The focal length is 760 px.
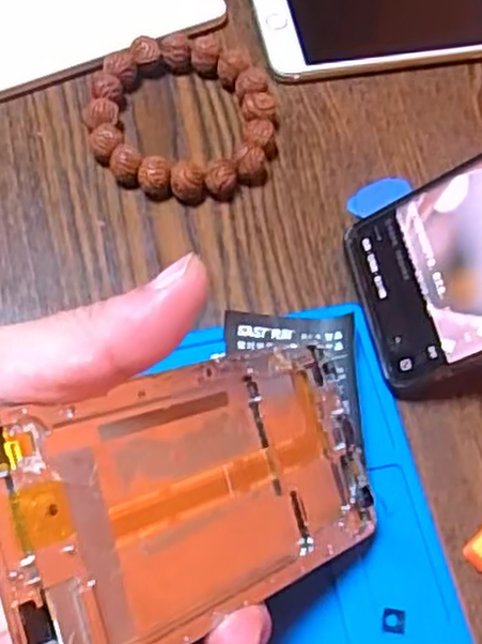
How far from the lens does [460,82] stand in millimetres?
374

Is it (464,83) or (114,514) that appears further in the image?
(464,83)

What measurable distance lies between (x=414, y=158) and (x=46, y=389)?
23.7 centimetres

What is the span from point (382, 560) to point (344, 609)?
0.074ft

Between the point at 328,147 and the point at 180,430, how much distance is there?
19.2 centimetres

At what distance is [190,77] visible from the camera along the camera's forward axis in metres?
0.37

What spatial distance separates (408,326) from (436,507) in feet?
0.23

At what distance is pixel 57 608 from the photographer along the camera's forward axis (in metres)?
0.17

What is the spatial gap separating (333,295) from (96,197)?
0.12 m

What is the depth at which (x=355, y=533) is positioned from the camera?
9.83 inches

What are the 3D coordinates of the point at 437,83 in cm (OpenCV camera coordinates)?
(9.3, -11.3, 37.4)

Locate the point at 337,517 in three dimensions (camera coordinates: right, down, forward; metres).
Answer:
(0.031, 0.065, 0.246)

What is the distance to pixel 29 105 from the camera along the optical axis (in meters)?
0.35

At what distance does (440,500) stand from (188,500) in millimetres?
123

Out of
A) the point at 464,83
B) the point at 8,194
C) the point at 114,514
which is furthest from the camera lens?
the point at 464,83

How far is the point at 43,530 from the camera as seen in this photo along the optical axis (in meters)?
0.17

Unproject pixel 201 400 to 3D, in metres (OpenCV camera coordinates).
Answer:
(-0.012, 0.023, 0.217)

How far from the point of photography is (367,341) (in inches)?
11.97

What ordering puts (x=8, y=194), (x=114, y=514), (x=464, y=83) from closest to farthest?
(x=114, y=514), (x=8, y=194), (x=464, y=83)

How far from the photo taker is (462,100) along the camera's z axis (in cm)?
37.0

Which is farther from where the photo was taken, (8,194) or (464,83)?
(464,83)

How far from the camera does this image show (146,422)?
20.0cm
